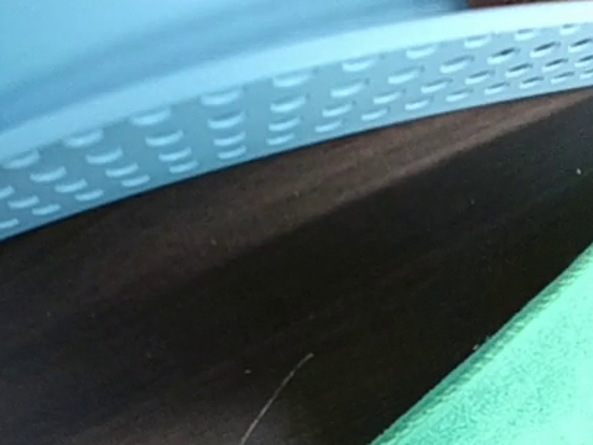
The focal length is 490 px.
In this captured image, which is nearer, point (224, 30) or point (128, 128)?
point (128, 128)

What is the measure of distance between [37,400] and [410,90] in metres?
0.157

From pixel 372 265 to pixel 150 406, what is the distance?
88 millimetres

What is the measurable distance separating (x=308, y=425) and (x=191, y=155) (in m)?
0.093

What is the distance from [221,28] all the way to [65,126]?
106mm

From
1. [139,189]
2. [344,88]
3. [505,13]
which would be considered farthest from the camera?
[139,189]

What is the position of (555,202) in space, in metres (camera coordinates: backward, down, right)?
(-0.171, -0.009, 0.099)

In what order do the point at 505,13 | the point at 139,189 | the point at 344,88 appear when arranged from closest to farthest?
the point at 505,13
the point at 344,88
the point at 139,189

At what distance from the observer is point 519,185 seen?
17.1 cm

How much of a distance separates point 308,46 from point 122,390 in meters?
0.124

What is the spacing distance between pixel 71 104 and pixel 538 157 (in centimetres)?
17.6

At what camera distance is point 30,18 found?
6.59 inches

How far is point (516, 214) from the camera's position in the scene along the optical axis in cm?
16.9

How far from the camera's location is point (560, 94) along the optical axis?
0.180m

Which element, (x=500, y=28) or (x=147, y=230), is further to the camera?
(x=147, y=230)

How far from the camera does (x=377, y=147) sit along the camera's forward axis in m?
0.170

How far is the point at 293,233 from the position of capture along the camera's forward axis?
163 millimetres

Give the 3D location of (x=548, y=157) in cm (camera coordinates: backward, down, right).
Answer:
(-17.4, -2.7, 9.8)

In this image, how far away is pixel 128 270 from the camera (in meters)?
0.157

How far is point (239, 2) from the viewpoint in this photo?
173 millimetres

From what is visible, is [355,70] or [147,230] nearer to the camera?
[355,70]

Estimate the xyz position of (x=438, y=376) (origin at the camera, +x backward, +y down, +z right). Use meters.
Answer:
(-0.157, 0.052, 0.048)

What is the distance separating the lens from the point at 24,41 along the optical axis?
0.166m
